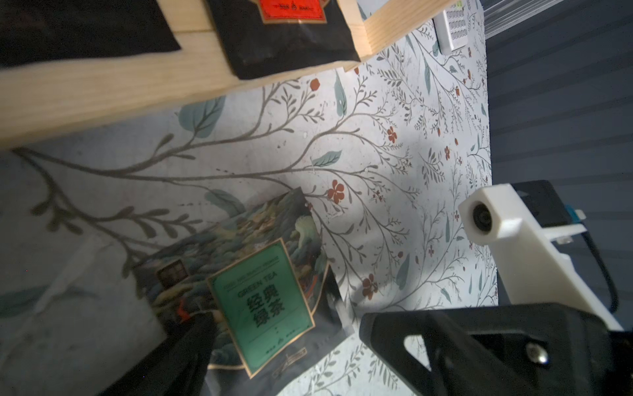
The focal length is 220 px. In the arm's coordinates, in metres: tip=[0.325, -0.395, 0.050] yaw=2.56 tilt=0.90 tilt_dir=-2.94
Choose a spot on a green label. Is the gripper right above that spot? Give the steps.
Green label: at (258, 294)
Going straight down, the gripper lands at: (281, 305)
Error right in the picture ≈ -0.012 m
Error up in the picture ≈ 0.008 m
Picture right, in the arm's axes = (cos(yaw), sin(yaw)) = (cos(2.56), sin(2.56)) = (-0.836, 0.549)
Picture up, in the arm's axes = (-sin(yaw), cos(yaw)) = (-0.549, -0.836)
Move = error right × picture right + error up × picture up = -0.012 × (-0.836, 0.549) + 0.008 × (-0.549, -0.836) = (0.006, -0.013) m
Target = tip + move = (0.325, -0.395) + (0.006, -0.013) = (0.331, -0.408) m
Distance to move = √(0.006² + (-0.013)²) = 0.014 m
Lined up (within 0.02 m)? 0.014 < 0.02, so yes
